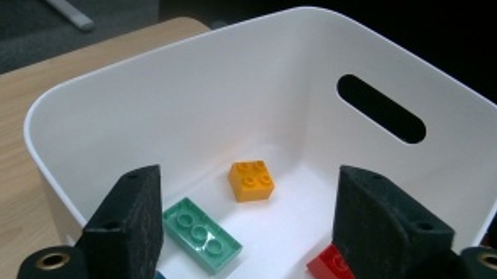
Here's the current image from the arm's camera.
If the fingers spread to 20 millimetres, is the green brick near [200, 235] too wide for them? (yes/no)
yes
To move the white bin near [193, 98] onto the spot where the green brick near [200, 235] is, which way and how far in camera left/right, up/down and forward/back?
right: 4 millimetres, down: 102 millimetres, forward: 30 millimetres
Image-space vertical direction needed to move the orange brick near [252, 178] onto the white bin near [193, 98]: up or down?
up
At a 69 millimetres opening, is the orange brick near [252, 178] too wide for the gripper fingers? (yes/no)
no
